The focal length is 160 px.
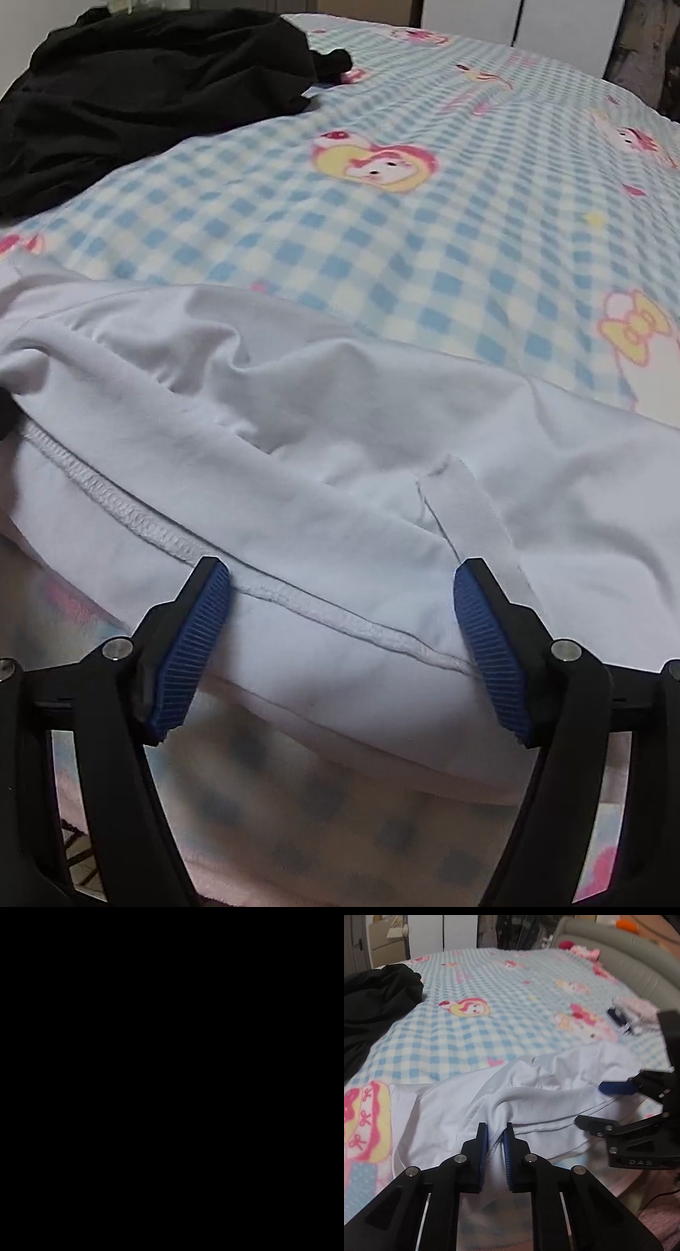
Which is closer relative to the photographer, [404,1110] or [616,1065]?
[404,1110]

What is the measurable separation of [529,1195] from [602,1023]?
42.8 centimetres

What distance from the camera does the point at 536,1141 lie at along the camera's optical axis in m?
0.136

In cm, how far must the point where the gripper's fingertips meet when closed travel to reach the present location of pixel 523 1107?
3.1

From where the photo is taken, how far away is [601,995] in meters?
0.523

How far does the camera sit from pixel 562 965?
669mm

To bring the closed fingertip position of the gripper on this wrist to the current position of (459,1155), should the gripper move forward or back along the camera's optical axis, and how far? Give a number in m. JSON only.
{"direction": "back", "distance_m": 0.053}

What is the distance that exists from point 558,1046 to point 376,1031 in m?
0.357

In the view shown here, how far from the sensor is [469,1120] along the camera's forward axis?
0.124 meters

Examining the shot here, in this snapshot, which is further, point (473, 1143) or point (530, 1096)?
point (530, 1096)

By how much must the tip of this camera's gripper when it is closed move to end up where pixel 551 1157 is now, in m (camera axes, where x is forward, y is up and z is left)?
(0.006, -0.032, -0.054)

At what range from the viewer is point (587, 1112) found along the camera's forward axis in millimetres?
177

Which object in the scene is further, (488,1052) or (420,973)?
(420,973)

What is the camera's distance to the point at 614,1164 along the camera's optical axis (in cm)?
9.9

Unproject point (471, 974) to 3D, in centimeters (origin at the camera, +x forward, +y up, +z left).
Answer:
(50.1, 42.5, 14.5)

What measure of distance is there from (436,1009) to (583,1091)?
1.084ft

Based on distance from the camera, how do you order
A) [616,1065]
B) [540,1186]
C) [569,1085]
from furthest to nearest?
1. [616,1065]
2. [569,1085]
3. [540,1186]

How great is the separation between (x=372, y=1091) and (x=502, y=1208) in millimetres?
204

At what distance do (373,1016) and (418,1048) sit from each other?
149mm

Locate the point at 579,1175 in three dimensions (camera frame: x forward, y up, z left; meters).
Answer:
(0.063, -0.044, -0.034)

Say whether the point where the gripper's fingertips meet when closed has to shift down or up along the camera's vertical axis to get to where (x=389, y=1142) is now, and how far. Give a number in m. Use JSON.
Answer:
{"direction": "down", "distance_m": 0.026}

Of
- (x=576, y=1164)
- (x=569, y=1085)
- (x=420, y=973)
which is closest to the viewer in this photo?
(x=576, y=1164)

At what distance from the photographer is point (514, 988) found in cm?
42.7

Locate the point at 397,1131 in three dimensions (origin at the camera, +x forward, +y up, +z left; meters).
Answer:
(0.108, -0.043, 0.099)

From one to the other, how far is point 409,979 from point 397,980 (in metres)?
0.032

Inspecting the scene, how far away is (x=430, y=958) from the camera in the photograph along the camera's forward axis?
714mm

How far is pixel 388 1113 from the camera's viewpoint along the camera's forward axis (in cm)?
14.0
